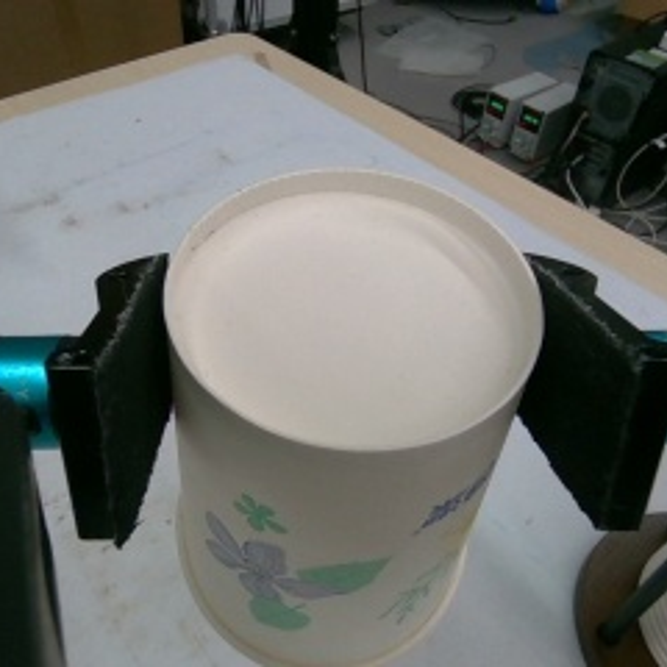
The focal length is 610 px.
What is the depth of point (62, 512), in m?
0.281
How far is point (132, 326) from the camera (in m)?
0.086
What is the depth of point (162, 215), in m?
0.442
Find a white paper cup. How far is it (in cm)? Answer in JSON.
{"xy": [354, 301], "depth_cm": 9.3}
